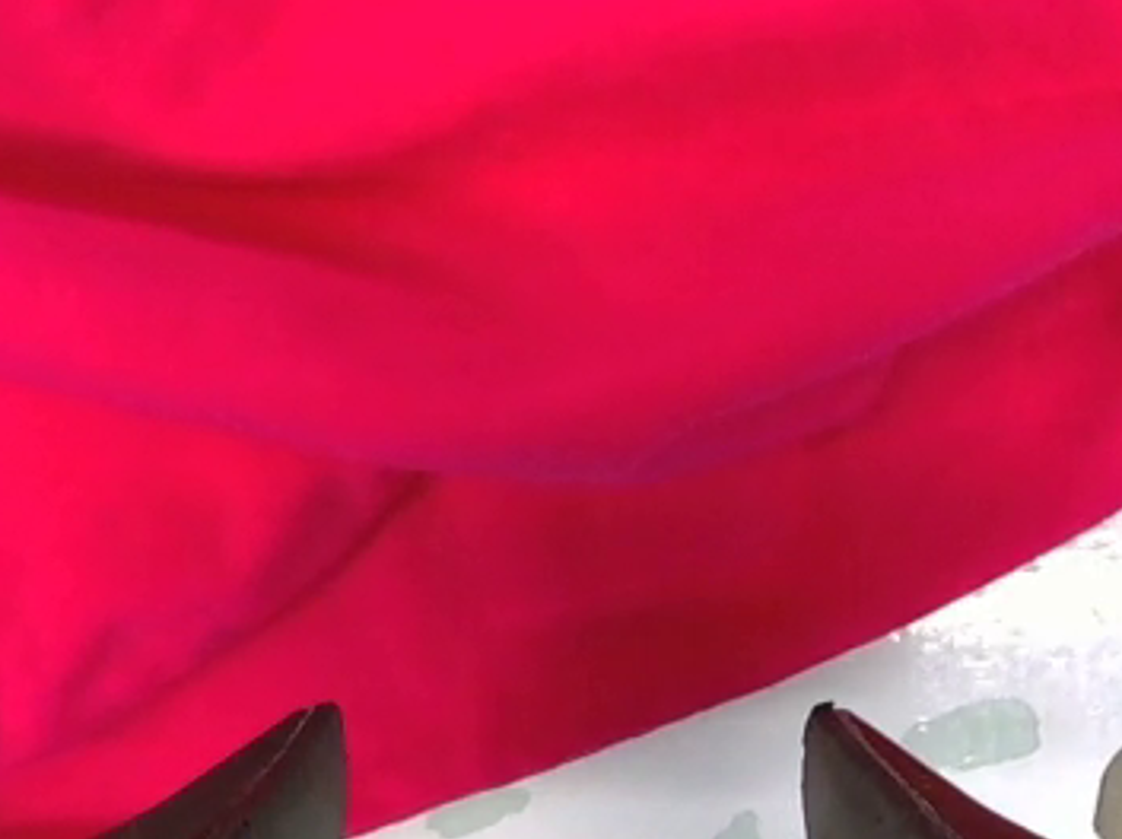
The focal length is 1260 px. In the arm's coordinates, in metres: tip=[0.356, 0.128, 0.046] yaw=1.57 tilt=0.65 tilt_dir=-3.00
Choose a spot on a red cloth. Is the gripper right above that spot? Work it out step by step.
Red cloth: at (487, 278)
Where the gripper would land: (597, 665)
Error right in the image: about -0.011 m
Error up in the image: about 0.054 m
Image right, in the arm's axes = (cos(yaw), sin(yaw)) = (cos(1.57), sin(1.57)) = (0.001, 1.000)
Image up, in the arm's axes = (-sin(yaw), cos(yaw)) = (-1.000, 0.001)
Move = error right * image right + error up * image up = -0.011 * (0.001, 1.000) + 0.054 * (-1.000, 0.001) = (-0.054, -0.011) m
New position = tip + move = (0.356, 0.128) + (-0.054, -0.011) = (0.302, 0.117) m
Distance to move = sqrt((-0.054)^2 + (-0.011)^2) = 0.055 m
Lined up (within 0.02 m)? 0.055 >= 0.02, so no
